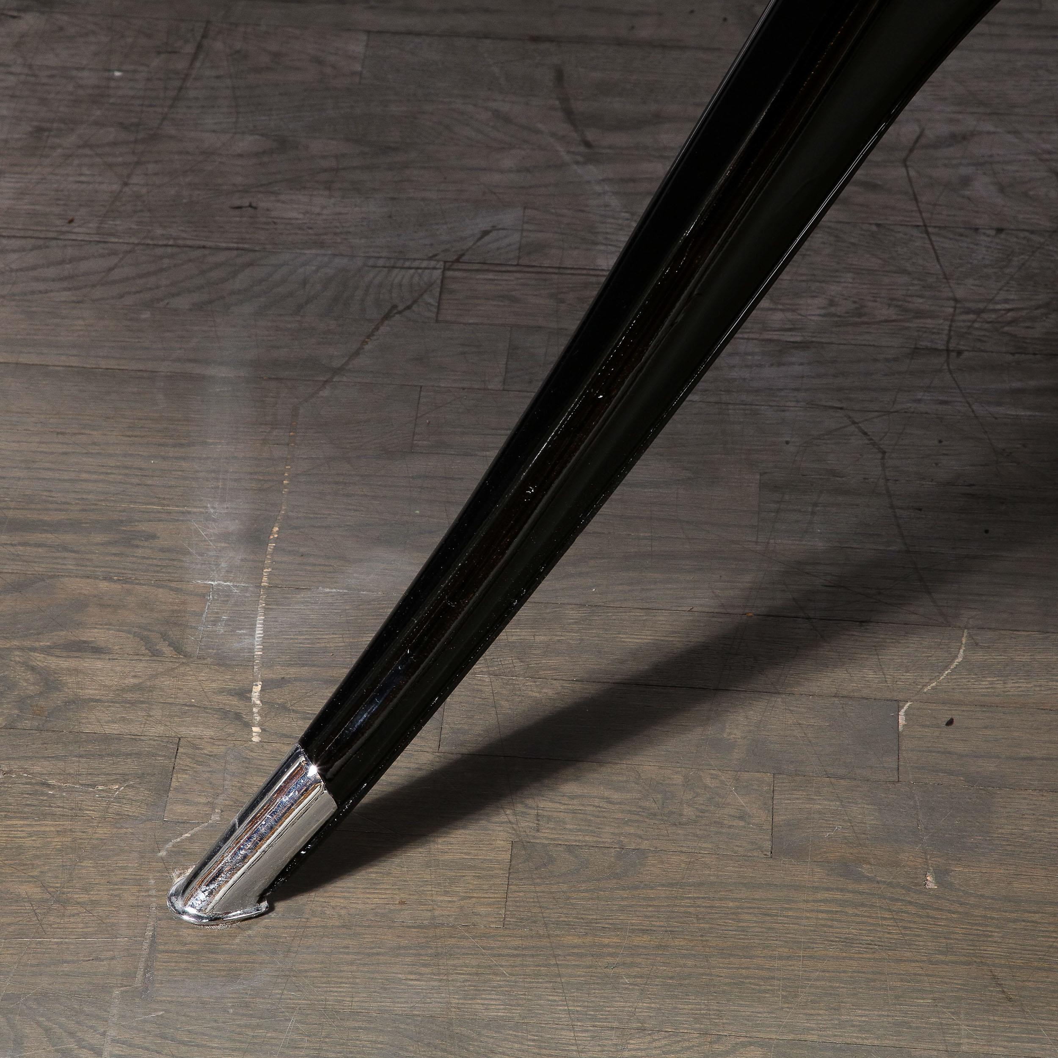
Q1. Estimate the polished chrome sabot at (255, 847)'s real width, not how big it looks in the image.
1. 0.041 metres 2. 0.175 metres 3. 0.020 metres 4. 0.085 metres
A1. 1

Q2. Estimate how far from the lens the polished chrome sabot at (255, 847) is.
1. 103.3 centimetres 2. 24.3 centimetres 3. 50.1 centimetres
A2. 1

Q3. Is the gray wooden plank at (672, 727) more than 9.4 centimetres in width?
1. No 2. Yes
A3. 1

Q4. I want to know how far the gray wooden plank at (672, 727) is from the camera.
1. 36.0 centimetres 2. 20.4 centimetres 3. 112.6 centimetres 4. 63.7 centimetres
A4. 3

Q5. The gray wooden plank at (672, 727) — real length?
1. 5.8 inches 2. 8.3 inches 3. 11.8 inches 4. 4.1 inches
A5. 3

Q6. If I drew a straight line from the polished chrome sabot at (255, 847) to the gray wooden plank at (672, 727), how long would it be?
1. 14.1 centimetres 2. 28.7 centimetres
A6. 2

